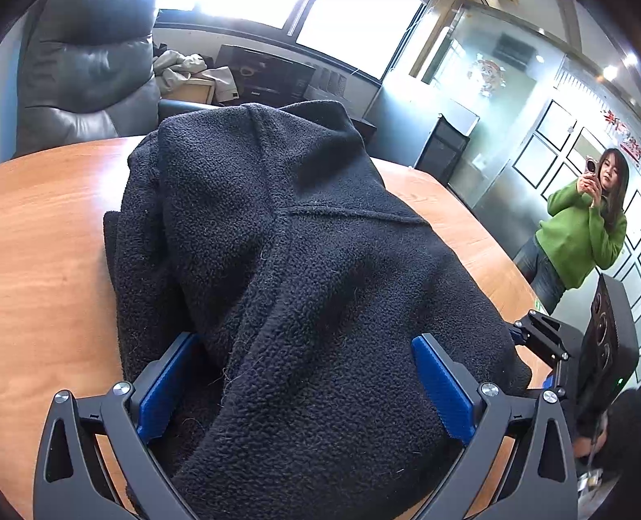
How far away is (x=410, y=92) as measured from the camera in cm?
152.7

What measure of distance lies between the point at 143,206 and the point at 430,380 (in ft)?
0.517

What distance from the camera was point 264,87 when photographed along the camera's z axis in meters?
1.056

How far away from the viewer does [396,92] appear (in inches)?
63.33

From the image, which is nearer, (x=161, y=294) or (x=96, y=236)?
(x=161, y=294)

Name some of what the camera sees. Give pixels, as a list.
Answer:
- wooden table [45,248]
- green sweater [580,236]
- grey leather chair [86,72]
- black fleece garment [302,273]

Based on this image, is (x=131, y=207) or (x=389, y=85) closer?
(x=131, y=207)

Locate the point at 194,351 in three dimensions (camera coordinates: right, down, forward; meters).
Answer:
(-0.057, 0.042, 0.099)

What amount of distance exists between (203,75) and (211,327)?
1.243 m

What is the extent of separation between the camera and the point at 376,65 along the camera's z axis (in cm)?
158.6

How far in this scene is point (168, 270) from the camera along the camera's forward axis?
102 mm

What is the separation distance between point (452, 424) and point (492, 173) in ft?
5.914

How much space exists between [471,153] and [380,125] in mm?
751

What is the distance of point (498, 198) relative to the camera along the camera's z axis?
133.2 cm

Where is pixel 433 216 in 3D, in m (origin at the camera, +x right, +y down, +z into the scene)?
(0.249, -0.097, 0.509)

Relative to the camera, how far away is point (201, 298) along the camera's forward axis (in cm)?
9.5

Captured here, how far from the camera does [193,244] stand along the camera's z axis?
0.096 metres

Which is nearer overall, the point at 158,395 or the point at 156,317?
the point at 158,395
